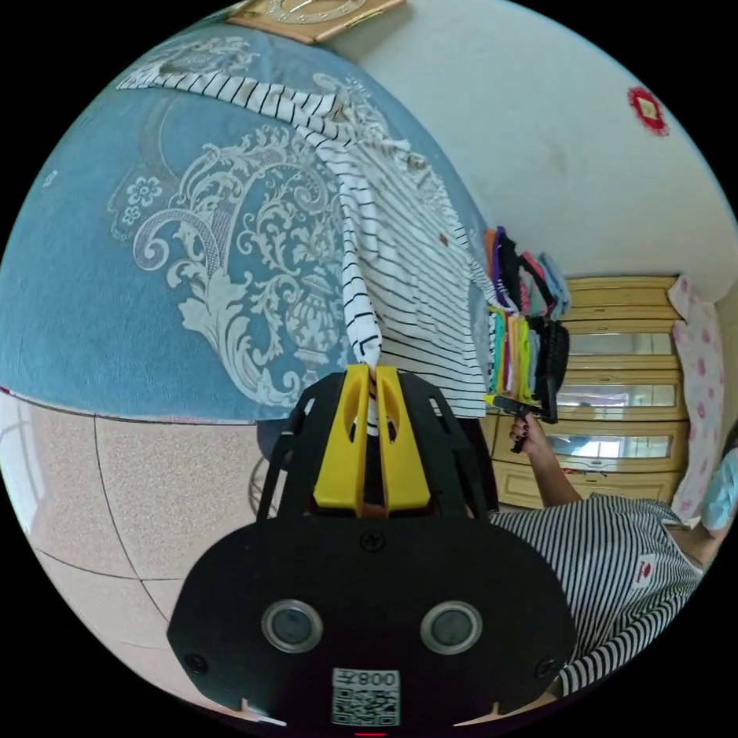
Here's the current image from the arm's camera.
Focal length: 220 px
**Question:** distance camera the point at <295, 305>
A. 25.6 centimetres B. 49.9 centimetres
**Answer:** A

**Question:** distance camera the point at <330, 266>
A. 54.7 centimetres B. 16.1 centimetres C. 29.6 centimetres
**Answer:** C

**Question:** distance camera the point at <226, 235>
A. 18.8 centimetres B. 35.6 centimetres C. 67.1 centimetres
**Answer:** A

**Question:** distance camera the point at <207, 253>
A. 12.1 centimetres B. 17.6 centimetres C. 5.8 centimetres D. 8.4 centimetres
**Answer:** B

